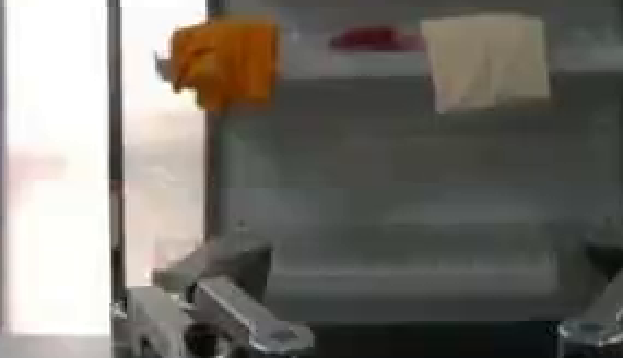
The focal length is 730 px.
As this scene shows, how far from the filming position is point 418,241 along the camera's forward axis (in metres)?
1.400

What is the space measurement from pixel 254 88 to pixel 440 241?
1.543 ft

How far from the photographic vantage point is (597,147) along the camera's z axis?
147.0 centimetres

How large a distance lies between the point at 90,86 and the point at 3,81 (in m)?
0.248

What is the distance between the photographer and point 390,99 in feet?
5.062

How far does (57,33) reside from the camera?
6.372 feet

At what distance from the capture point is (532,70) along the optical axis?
113.7cm

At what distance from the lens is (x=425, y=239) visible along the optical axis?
1.418m

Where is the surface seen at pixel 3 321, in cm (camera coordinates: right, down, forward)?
(-79.4, 36.6, 203.5)

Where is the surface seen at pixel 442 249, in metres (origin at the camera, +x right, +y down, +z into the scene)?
(0.244, 0.129, 1.333)

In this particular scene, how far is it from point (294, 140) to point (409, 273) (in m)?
0.502

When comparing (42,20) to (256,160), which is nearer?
(256,160)

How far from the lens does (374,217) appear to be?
1572 mm

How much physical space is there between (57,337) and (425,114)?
978 millimetres

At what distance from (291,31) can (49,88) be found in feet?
2.407

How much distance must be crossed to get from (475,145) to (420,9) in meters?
0.319

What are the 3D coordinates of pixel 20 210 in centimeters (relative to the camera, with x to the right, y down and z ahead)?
(-74.9, 7.6, 200.3)

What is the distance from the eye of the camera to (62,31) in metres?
1.940

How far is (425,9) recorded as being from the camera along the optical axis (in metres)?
1.545

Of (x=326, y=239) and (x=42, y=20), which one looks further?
(x=42, y=20)
